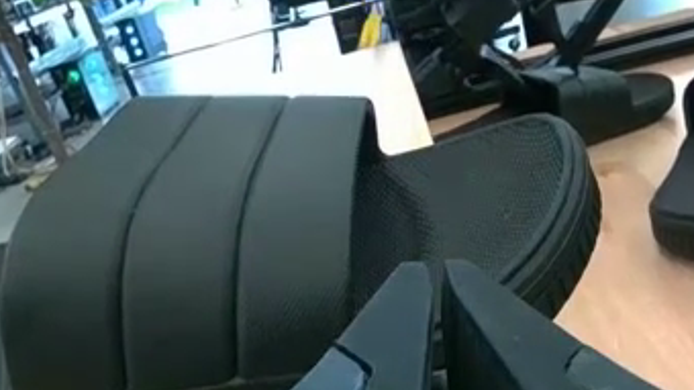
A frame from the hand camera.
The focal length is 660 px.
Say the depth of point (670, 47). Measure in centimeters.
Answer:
It's 71.3 centimeters away.
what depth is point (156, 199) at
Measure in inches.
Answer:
6.3 inches, roughly.
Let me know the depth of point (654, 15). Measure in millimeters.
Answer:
I'd say 801 millimeters.
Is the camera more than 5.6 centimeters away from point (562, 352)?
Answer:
Yes
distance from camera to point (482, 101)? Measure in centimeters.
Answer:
The depth is 70.9 centimeters.
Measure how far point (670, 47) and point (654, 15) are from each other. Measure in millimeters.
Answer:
I'd say 110 millimeters.
